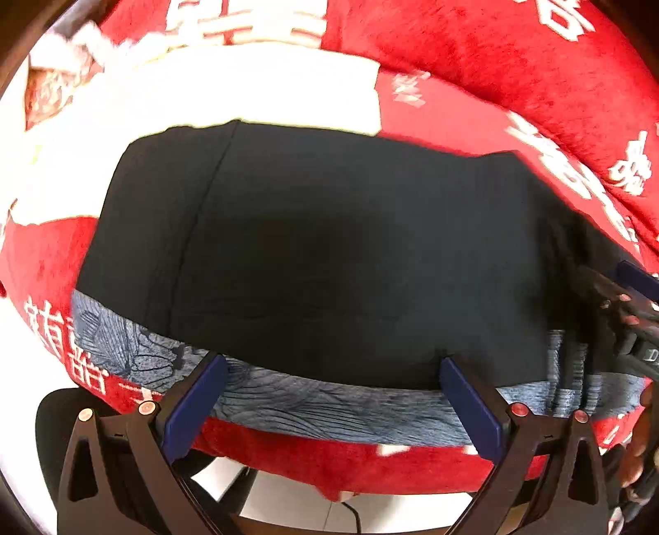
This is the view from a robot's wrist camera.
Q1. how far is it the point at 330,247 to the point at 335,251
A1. 0.3 cm.

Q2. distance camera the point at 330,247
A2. 12.0 cm.

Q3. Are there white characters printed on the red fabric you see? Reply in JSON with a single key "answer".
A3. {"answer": "yes"}

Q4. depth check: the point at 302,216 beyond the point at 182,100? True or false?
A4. False.

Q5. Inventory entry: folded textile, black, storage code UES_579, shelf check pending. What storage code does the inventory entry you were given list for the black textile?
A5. UES_579

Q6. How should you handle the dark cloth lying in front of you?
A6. Pinch it gently by an edge and lift slowly so the red fabric beneath isn't dragged along.

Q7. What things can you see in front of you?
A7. I can see a black cloth item with a grey-blue patterned strip, red fabric with white characters, a pale tiled floor, and gripper fingers.

